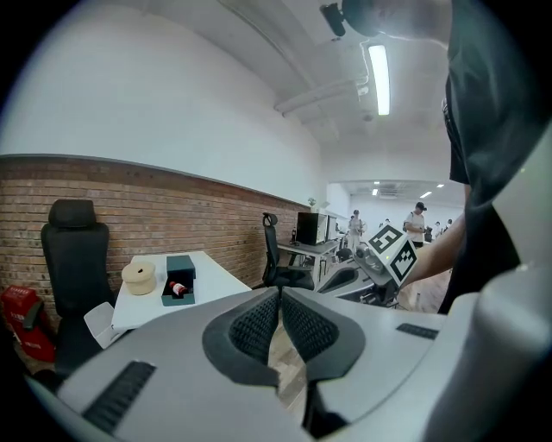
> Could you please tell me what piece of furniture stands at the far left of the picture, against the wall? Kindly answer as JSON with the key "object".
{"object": "office chair"}
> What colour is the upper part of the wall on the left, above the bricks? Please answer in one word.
White
> Which of pixel [241, 224] and pixel [323, 283] is at the front, depth-wise?
pixel [323, 283]
> Of pixel [313, 153] and the point at [178, 287], which has the smaller depth?
the point at [178, 287]
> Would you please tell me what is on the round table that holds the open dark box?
The table holding the open dark box actually has straight edges rather than being round, and a round beige object is also on it.
